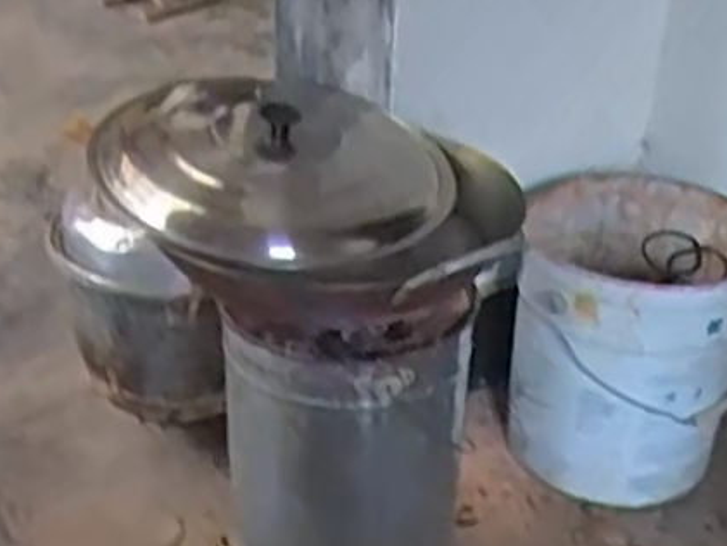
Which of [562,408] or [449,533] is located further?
[562,408]

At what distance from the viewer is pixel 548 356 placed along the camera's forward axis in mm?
1299

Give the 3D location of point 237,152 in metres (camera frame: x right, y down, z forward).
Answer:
(-0.122, -0.116, 1.059)

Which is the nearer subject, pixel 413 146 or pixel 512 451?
pixel 413 146

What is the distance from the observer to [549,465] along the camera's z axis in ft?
4.445

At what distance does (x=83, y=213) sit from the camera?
4.373 ft

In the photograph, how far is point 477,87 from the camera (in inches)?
53.95

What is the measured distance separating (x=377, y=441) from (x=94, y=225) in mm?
464

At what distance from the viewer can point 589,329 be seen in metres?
1.246

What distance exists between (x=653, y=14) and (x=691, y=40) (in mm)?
62

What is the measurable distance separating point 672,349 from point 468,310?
1.094ft

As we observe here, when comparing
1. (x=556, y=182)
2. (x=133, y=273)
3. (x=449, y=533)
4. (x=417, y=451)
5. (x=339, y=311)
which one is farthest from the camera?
(x=556, y=182)

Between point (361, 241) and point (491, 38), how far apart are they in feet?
1.657

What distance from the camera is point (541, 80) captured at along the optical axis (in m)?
1.438

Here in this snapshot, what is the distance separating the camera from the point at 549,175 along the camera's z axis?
1492mm

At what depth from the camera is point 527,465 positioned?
1399 millimetres

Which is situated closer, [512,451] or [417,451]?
[417,451]

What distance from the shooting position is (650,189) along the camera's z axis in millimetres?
1430

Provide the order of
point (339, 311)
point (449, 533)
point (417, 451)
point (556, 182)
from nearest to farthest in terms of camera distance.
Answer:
point (339, 311)
point (417, 451)
point (449, 533)
point (556, 182)

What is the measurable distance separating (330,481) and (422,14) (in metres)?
0.540

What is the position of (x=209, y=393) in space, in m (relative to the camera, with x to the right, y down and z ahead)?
(-0.184, 0.144, 1.299)

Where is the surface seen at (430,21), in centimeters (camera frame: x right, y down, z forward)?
(7.7, -28.8, 127.0)

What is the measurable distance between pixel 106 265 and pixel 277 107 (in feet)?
1.150
